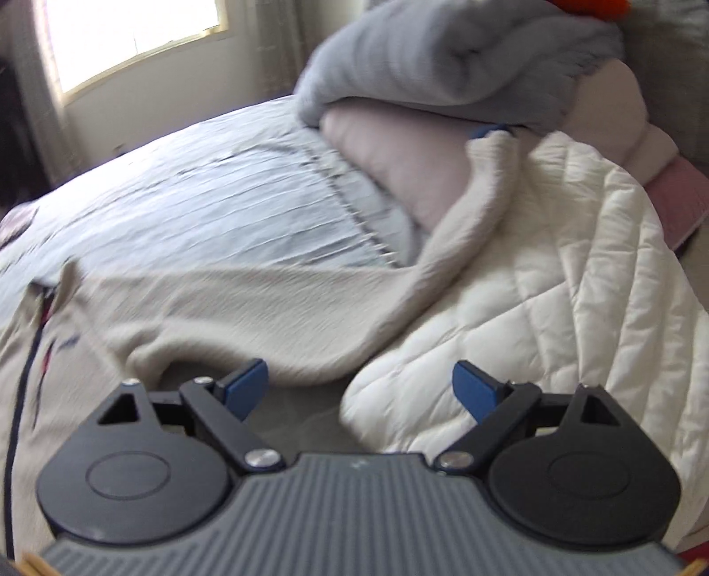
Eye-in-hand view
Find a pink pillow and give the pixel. [399, 160]
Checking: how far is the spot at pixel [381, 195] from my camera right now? 0.503 m
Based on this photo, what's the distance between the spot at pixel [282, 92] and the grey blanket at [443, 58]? 2.120 m
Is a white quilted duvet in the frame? yes
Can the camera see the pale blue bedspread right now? yes
